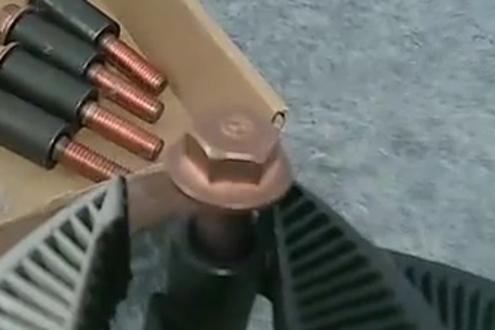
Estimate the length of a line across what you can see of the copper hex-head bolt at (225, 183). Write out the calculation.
Actual size ~ 1.9 cm
Edges: (192, 199), (286, 157)
Size in pixels = sqrt((286 - 192)**2 + (199 - 157)**2) = 103 px
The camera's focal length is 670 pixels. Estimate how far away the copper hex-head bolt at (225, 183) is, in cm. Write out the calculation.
Distance from the camera = focal length * actual size / size in pixels = 670 * 1.9 / 103 = 12.4 cm
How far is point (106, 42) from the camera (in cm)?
32.5
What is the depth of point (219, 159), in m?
0.11
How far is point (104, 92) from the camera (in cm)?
31.7
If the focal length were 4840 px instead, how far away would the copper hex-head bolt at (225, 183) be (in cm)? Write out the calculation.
Distance from the camera = focal length * actual size / size in pixels = 4840 * 1.9 / 103 = 89.3 cm
